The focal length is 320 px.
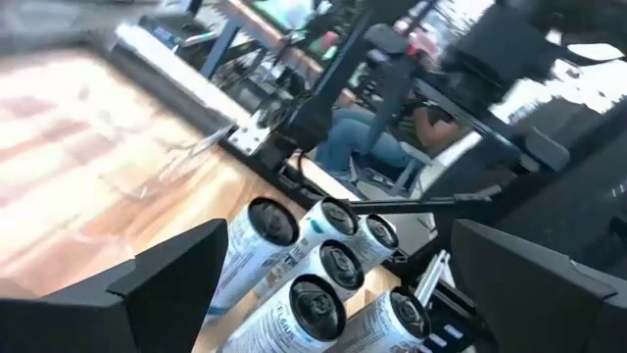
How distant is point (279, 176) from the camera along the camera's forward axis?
23.60 inches

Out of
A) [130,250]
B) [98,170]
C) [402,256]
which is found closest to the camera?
[130,250]

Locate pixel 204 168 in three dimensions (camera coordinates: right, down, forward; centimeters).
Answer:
(-18.0, -1.8, 51.3)

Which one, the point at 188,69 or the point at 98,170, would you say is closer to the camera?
the point at 98,170

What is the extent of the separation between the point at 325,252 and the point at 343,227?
5.6cm

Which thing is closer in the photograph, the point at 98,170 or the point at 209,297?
the point at 209,297

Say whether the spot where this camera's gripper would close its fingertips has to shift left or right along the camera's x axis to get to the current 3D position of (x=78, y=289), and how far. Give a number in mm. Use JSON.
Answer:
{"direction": "left", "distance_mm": 55}

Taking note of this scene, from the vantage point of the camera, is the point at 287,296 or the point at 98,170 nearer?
the point at 287,296

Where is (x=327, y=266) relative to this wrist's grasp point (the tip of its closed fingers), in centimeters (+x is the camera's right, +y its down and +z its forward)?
(0.1, 5.9, 17.5)

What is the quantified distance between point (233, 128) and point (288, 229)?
1.243 feet

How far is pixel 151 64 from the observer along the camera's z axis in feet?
1.936

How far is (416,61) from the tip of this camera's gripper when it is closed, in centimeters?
19.9

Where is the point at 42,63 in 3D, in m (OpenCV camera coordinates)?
(-0.386, -0.164, 0.444)

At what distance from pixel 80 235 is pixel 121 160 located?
129mm

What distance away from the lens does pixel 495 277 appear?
0.280ft

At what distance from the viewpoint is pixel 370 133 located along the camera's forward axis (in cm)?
28.3

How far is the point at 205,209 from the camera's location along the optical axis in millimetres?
454

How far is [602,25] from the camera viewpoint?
8.42 inches

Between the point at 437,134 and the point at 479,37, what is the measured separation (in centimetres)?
154.2

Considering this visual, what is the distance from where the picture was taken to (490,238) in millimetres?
88

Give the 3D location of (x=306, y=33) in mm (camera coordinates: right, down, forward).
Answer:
(-46, -716, 1561)

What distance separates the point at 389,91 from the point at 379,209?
36.6 centimetres

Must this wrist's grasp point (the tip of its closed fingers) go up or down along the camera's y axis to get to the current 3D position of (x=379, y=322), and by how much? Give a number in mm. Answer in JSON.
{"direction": "down", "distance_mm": 118}

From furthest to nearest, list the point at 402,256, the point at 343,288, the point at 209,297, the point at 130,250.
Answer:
the point at 402,256
the point at 130,250
the point at 343,288
the point at 209,297

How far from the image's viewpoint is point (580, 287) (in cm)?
6.2

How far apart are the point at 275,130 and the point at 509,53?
16.22 inches

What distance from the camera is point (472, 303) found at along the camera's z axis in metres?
0.729
